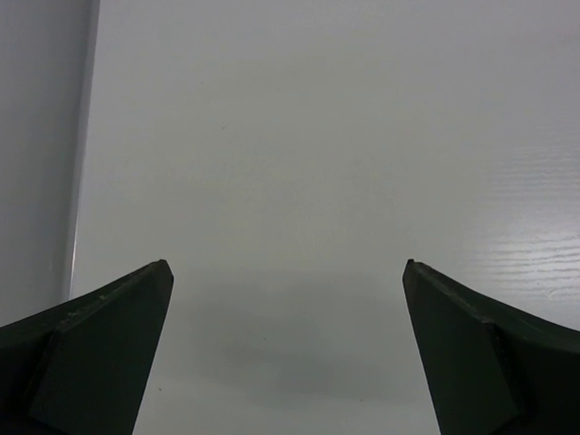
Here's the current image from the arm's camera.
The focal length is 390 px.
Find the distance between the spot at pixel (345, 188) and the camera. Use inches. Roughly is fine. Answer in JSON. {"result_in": 12}
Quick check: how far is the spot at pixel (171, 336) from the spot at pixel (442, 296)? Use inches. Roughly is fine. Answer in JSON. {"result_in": 11}
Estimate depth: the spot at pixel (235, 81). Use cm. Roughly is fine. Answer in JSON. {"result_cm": 35}
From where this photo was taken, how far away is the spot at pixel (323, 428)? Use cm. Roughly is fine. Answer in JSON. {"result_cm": 28}
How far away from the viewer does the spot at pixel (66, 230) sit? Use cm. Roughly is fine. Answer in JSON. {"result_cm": 45}
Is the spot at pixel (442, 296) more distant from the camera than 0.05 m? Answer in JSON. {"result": true}
